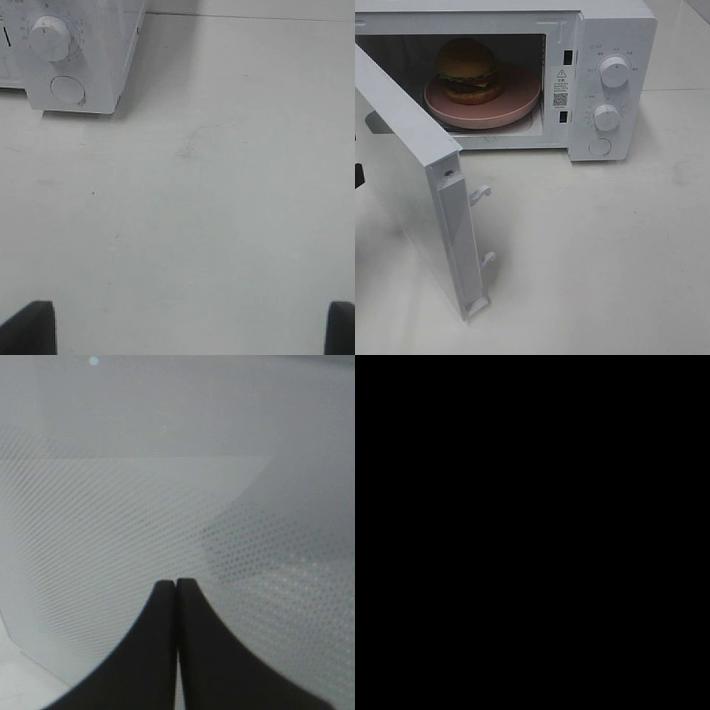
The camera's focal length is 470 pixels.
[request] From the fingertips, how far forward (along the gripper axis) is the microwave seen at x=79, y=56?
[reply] about 38.6 centimeters
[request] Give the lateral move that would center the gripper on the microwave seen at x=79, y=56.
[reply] left 10.1 centimeters
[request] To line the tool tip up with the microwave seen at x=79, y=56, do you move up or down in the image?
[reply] up
